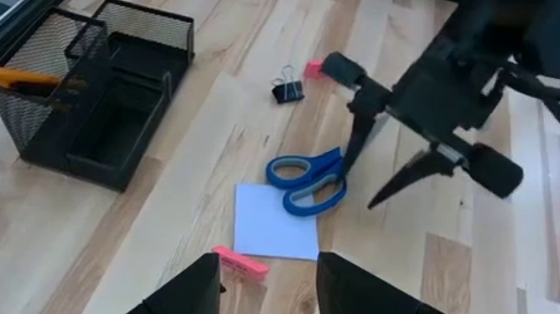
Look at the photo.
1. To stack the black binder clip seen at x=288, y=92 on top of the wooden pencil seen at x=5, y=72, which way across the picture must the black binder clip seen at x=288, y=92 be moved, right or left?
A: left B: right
A
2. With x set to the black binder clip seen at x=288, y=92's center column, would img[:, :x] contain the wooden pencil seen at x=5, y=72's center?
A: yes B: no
A
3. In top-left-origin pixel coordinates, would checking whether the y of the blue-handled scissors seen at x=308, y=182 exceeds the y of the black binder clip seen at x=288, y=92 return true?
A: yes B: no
A
